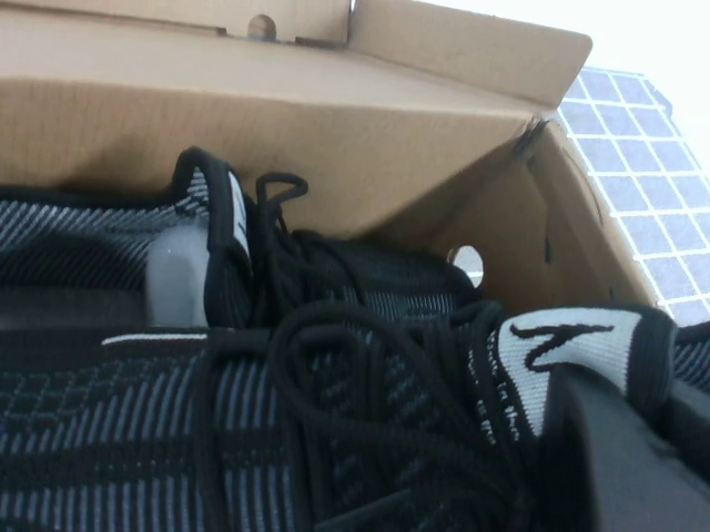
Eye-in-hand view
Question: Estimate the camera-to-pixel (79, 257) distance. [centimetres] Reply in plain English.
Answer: 25.2 centimetres, roughly.

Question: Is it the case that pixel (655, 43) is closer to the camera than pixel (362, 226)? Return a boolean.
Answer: false

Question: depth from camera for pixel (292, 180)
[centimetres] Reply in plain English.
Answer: That's 27.1 centimetres.

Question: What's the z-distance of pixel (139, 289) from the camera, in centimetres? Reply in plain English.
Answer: I'd say 27.7 centimetres.

